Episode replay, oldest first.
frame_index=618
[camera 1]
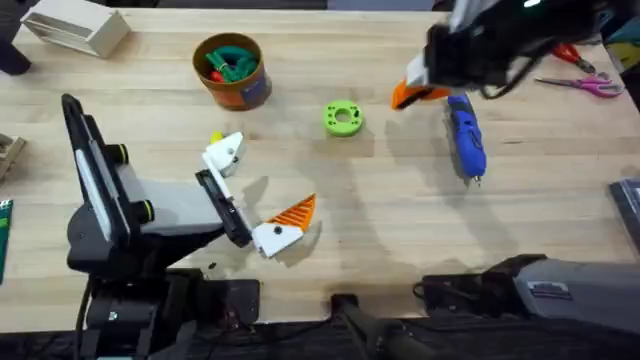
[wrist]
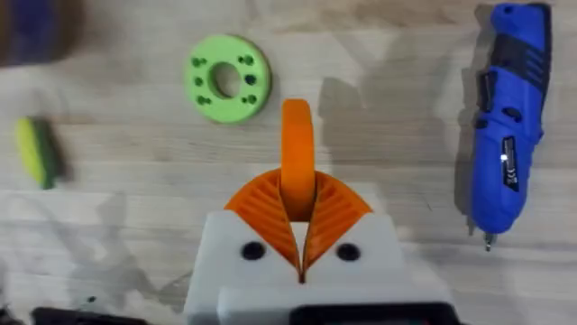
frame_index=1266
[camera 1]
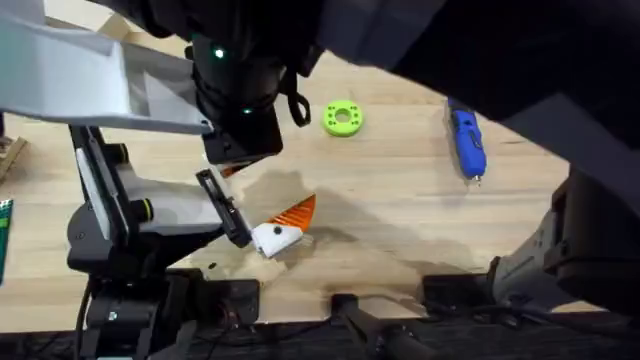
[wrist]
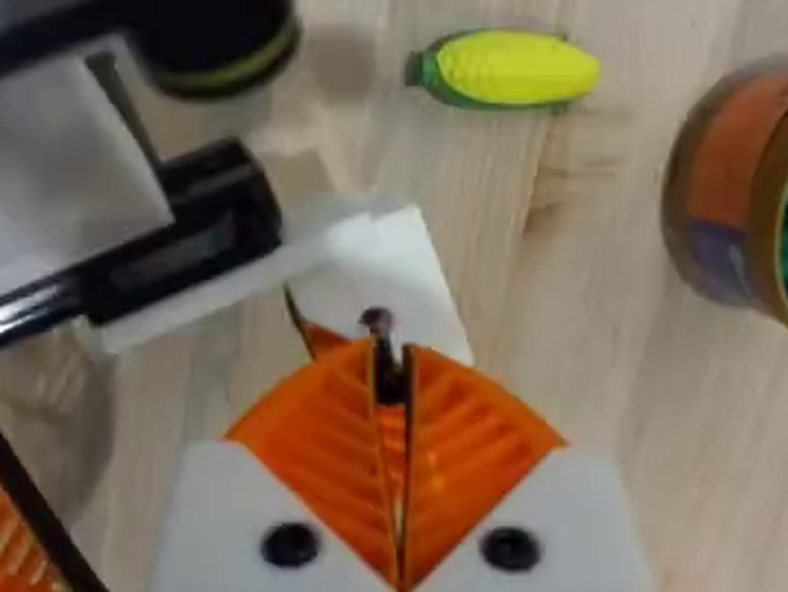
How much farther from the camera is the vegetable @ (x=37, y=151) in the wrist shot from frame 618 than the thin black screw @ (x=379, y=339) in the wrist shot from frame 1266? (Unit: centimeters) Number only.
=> 21.3
